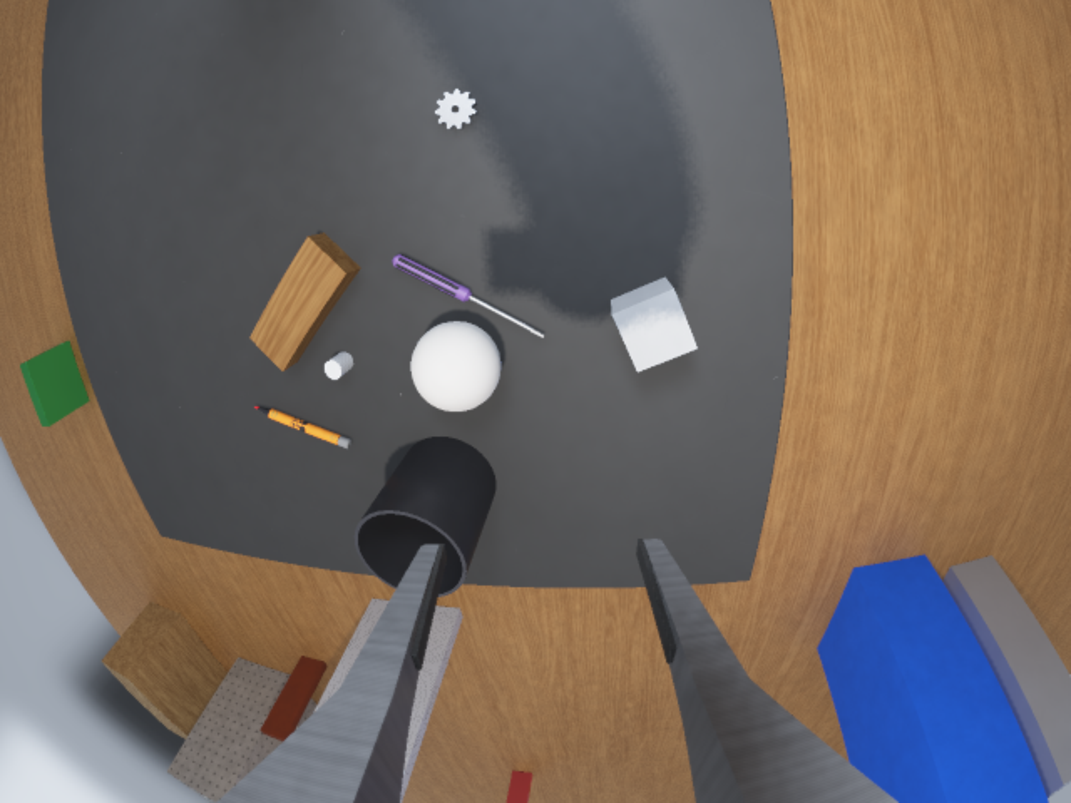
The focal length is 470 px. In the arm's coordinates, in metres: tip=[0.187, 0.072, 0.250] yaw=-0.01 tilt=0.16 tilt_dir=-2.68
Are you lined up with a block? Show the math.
Block: pixel (653, 323)
Spot straight below the gripper: (584, 306)
Gap right in the picture ~ 0.047 m
Gap up in the picture ~ 0.000 m
Picture right, in the arm's axes = (cos(yaw), sin(yaw)) = (cos(-0.01), sin(-0.01)) = (1.000, -0.010)
Picture up, in the arm's axes = (-sin(yaw), cos(yaw)) = (0.010, 1.000)
Move = gap right * picture right + gap up * picture up = 0.047 * (1.000, -0.010) + 0.000 * (0.010, 1.000) = (0.047, 0.000) m
New position = tip + move = (0.187, 0.072) + (0.047, 0.000) = (0.234, 0.072) m
Distance to move = sqrt(0.047**2 + 0.000**2) = 0.047 m
Lined up (within 0.02 m)? 0.047 >= 0.02, so no
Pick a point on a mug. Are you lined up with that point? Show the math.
Mug: pixel (437, 497)
Spot straight below the gripper: (584, 306)
Gap right in the picture ~ -0.102 m
Gap up in the picture ~ -0.122 m
Picture right, in the arm's axes = (cos(yaw), sin(yaw)) = (cos(-0.01), sin(-0.01)) = (1.000, -0.010)
Picture up, in the arm's axes = (-sin(yaw), cos(yaw)) = (0.010, 1.000)
Move = gap right * picture right + gap up * picture up = -0.102 * (1.000, -0.010) + (-0.122) * (0.010, 1.000) = (-0.103, -0.121) m
New position = tip + move = (0.187, 0.072) + (-0.103, -0.121) = (0.084, -0.049) m
Distance to move = sqrt((-0.103)**2 + (-0.121)**2) = 0.159 m
Lined up (within 0.02 m)? 0.159 >= 0.02, so no
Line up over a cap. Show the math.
Cap: pixel (338, 365)
Spot straight below the gripper: (584, 306)
Gap right in the picture ~ -0.202 m
Gap up in the picture ~ -0.041 m
Picture right, in the arm's axes = (cos(yaw), sin(yaw)) = (cos(-0.01), sin(-0.01)) = (1.000, -0.010)
Picture up, in the arm's axes = (-sin(yaw), cos(yaw)) = (0.010, 1.000)
Move = gap right * picture right + gap up * picture up = -0.202 * (1.000, -0.010) + (-0.041) * (0.010, 1.000) = (-0.202, -0.039) m
New position = tip + move = (0.187, 0.072) + (-0.202, -0.039) = (-0.015, 0.033) m
Distance to move = sqrt((-0.202)**2 + (-0.039)**2) = 0.206 m
Lined up before the move (within 0.02 m)? 0.206 >= 0.02, so no
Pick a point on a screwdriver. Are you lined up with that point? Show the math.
Screwdriver: pixel (449, 286)
Spot straight below the gripper: (584, 306)
Gap right in the picture ~ -0.100 m
Gap up in the picture ~ 0.018 m
Picture right, in the arm's axes = (cos(yaw), sin(yaw)) = (cos(-0.01), sin(-0.01)) = (1.000, -0.010)
Picture up, in the arm's axes = (-sin(yaw), cos(yaw)) = (0.010, 1.000)
Move = gap right * picture right + gap up * picture up = -0.100 * (1.000, -0.010) + 0.018 * (0.010, 1.000) = (-0.100, 0.019) m
New position = tip + move = (0.187, 0.072) + (-0.100, 0.019) = (0.087, 0.091) m
Distance to move = sqrt((-0.100)**2 + 0.019**2) = 0.102 m
Lined up (within 0.02 m)? 0.102 >= 0.02, so no
